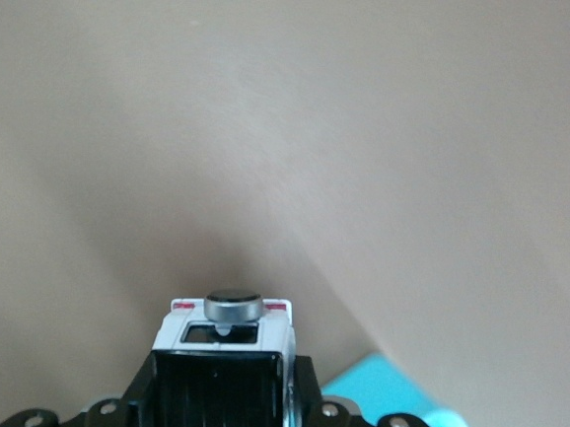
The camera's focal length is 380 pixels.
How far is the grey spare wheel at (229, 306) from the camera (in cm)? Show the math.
Actual size ≈ 2.3 cm
Edges: (204, 306), (263, 306)
Size in pixels = 263 - 204 = 59 px
Depth = focal length * actual size / size in pixels = 380 * 2.3 / 59 = 14.8 cm
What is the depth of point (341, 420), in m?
0.110
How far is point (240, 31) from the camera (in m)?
0.267
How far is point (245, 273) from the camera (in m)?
0.292
